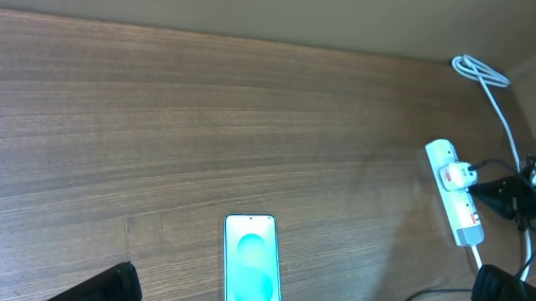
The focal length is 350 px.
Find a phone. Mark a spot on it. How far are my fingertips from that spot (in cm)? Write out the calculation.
Where the fingertips would meet: at (308, 281), depth ≈ 9.5 cm
Phone: at (253, 300), depth ≈ 42.3 cm
Forward = object depth - fingertip depth = 42.3 - 9.5 = 32.8 cm
Right of the fingertips ≈ -7.2 cm
Down from the fingertips ≈ 14.0 cm
Distance = √(forward² + right² + down²) = √(32.8² + (-7.2)² + 14.0²) = 36.4 cm
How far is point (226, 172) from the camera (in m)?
0.475
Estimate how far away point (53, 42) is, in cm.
43.5
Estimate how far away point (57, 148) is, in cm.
39.4
